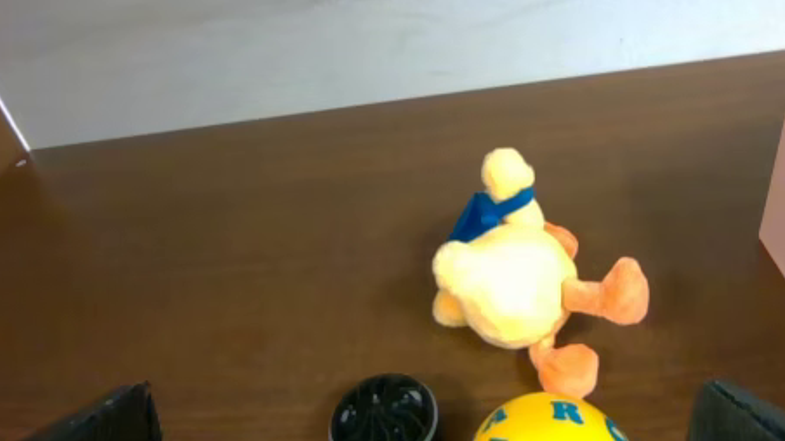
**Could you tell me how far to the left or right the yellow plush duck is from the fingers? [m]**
right 0.043

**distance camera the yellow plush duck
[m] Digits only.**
0.285

